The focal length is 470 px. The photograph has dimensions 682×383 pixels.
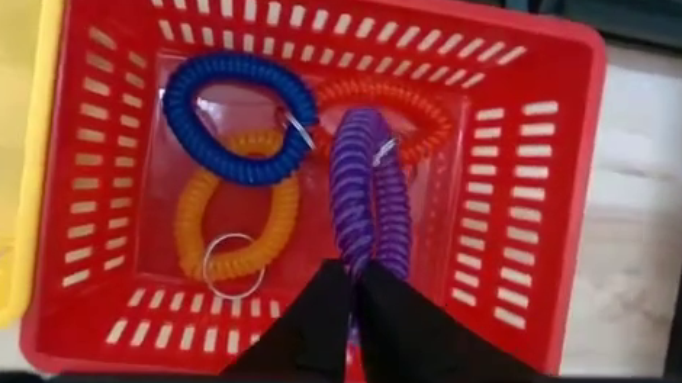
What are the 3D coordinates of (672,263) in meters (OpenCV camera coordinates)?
(0.144, 0.031, 0.215)

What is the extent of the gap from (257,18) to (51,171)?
0.239 feet

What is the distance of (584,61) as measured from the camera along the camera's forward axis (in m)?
0.141

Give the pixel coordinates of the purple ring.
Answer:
(370, 206)

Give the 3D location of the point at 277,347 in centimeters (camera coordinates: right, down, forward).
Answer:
(-0.9, 2.2, 6.4)

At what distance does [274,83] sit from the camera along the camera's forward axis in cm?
16.5

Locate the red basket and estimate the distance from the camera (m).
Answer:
[550, 189], 0.148 m

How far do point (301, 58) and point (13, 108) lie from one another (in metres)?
0.102

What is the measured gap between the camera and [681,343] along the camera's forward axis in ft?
0.703

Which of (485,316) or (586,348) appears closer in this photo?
(485,316)

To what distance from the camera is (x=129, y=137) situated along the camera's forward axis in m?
0.155

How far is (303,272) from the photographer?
18.0 cm

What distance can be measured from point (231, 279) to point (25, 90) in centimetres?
9.8

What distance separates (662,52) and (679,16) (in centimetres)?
1.8

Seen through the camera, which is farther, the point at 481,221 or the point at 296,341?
the point at 481,221

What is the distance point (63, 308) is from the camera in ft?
0.413

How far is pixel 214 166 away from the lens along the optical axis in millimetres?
161

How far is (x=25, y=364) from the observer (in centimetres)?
16.5

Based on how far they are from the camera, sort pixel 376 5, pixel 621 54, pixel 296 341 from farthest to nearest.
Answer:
1. pixel 621 54
2. pixel 376 5
3. pixel 296 341
